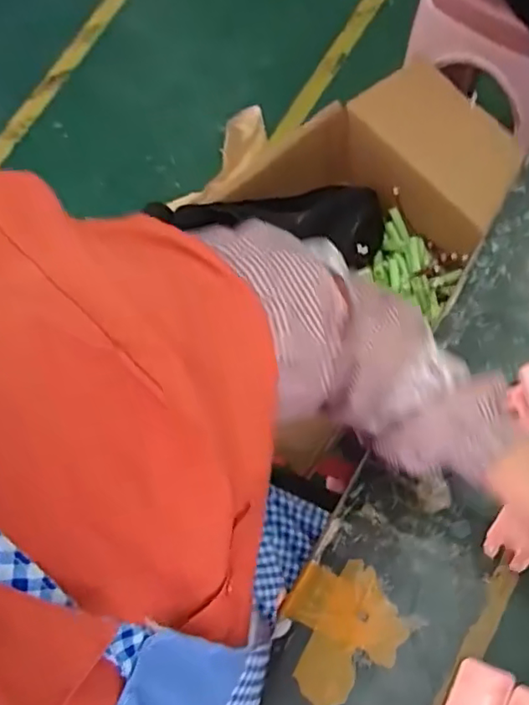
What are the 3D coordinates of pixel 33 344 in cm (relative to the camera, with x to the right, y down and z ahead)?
(-6.9, 0.3, 19.7)

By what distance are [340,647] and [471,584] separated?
127mm

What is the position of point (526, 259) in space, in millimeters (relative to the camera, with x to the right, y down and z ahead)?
(270, -88, 578)

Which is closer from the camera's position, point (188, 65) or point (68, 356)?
point (68, 356)

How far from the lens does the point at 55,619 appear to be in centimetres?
18.4

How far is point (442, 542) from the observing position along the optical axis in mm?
447

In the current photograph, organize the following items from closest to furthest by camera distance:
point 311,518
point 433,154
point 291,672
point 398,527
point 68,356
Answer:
point 68,356, point 291,672, point 398,527, point 311,518, point 433,154

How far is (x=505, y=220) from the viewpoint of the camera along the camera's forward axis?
0.595 m

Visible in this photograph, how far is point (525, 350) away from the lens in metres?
0.517

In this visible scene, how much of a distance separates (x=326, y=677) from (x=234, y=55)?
7.033 ft

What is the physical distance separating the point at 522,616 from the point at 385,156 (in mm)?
664

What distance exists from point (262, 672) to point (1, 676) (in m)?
0.288

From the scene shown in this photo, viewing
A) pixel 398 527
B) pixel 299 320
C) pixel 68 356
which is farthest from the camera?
pixel 398 527

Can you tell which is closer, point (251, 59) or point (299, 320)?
point (299, 320)

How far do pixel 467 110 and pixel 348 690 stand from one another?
796mm

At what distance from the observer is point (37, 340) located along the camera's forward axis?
7.81 inches

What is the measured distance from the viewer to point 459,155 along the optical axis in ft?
3.005

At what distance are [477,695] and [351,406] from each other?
25.8 centimetres

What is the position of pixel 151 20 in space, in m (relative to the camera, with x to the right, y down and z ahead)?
(-0.297, -0.948, 2.203)

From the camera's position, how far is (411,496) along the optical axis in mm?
470

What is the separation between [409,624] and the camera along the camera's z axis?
0.419 metres

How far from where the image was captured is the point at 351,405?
1.280 feet

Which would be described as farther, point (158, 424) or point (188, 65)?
point (188, 65)
